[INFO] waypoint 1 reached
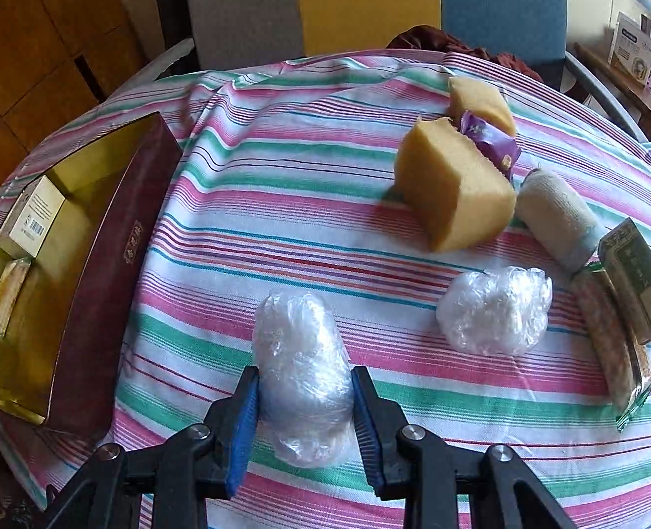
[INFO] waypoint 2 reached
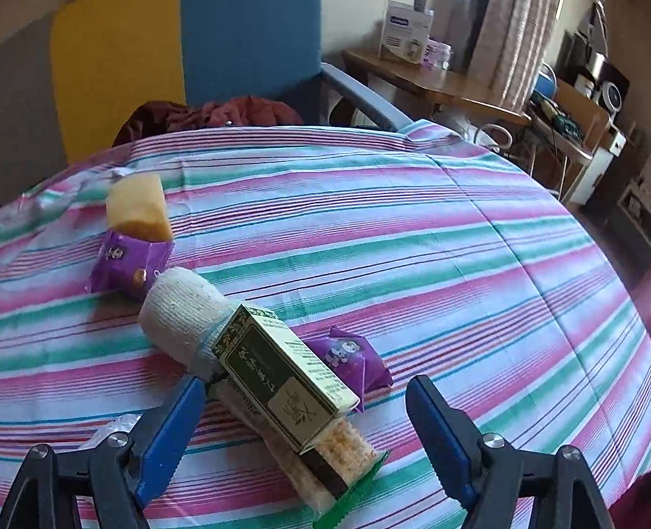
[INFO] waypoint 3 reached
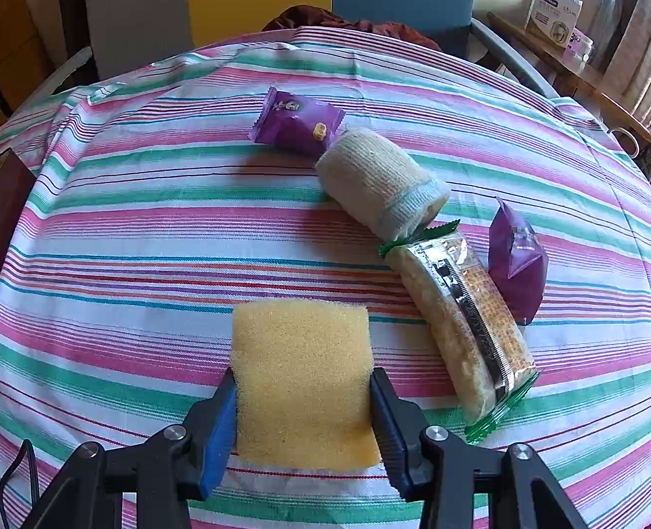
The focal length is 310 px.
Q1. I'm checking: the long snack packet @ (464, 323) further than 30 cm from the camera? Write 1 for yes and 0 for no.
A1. 0

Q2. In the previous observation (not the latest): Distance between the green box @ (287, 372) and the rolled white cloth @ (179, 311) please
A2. ~7.9 cm

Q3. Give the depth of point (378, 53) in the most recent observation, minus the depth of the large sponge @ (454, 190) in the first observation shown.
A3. 13.8 cm

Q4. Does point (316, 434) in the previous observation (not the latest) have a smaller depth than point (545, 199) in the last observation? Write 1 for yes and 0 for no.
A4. 1

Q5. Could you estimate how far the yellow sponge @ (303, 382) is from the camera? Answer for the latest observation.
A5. ~10.4 cm

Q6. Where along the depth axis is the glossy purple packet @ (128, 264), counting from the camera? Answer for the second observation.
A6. ~19.1 cm

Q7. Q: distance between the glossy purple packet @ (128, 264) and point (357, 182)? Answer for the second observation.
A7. ~24.9 cm

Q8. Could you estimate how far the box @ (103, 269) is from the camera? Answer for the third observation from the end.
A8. ~15.2 cm

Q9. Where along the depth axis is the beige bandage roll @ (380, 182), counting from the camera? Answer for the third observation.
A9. ~15.2 cm

